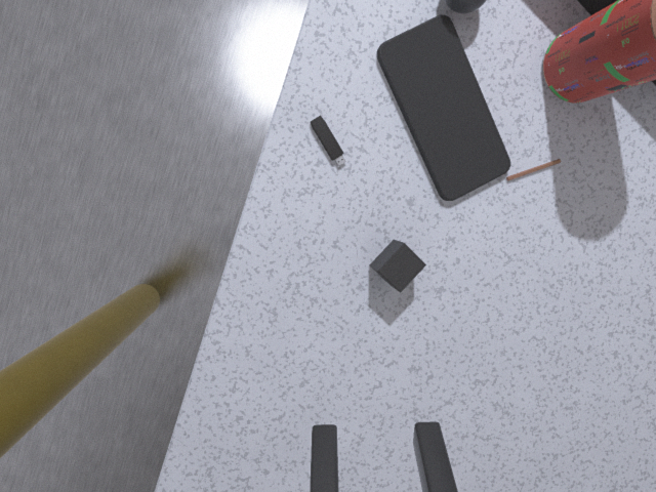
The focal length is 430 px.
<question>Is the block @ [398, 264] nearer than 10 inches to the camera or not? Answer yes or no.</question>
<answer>No.</answer>
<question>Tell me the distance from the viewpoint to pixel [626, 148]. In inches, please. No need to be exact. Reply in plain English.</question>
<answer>That's 16 inches.</answer>
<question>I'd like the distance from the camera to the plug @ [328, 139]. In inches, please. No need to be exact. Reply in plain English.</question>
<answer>Close to 15 inches.</answer>
